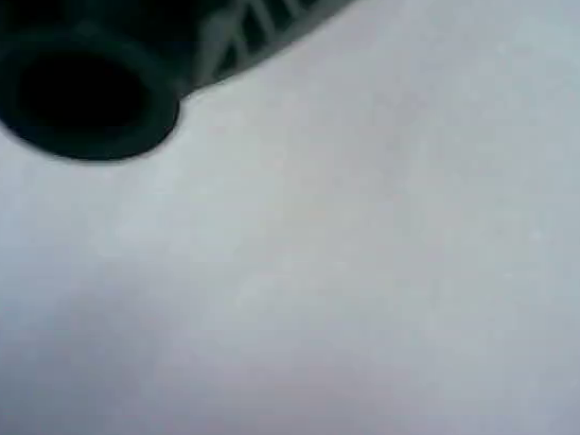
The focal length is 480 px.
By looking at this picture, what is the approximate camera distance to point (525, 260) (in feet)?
0.590

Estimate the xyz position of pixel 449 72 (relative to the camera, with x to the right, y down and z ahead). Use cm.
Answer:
(5.0, -4.5, 15.0)

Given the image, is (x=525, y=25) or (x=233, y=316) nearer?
(x=525, y=25)

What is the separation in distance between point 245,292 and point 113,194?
63 millimetres

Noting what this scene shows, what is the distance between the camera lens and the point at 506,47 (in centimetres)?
14.5

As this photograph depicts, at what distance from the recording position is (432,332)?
0.199 m

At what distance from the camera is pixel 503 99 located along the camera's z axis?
0.153m

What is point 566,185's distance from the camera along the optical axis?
6.49 inches

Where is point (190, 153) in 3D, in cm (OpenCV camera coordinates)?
(-3.5, -2.2, 17.0)

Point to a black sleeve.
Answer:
(81, 97)

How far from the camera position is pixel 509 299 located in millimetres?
189

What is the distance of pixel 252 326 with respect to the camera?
0.203m

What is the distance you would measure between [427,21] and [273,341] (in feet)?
0.448

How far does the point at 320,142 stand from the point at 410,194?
0.037 metres

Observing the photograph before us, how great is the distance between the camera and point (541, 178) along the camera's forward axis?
0.539 feet

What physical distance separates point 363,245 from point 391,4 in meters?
0.084
